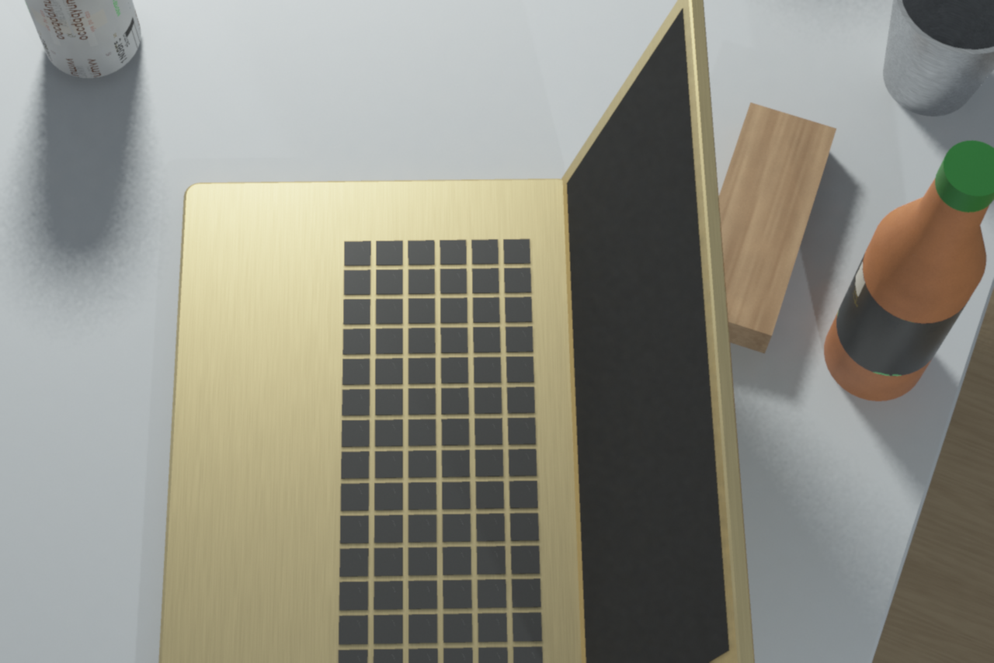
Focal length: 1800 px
Give me the range from the camera to the block at pixel x=767, y=215. Tell me briefly.
Approximately 1071 millimeters.

Give me the range from the camera to the laptop at pixel x=465, y=407. Tell me briefly.
Approximately 1036 millimeters.

Give me the range from the camera to the surface at x=988, y=269. Tell me briefly.
Approximately 1090 millimeters.

Give me the range from the camera to the surface at x=639, y=571. Tell me briefly.
Approximately 902 millimeters.

Give me the range from the camera to the bottle at pixel x=914, y=280. Tell me briefly.
Approximately 919 millimeters.

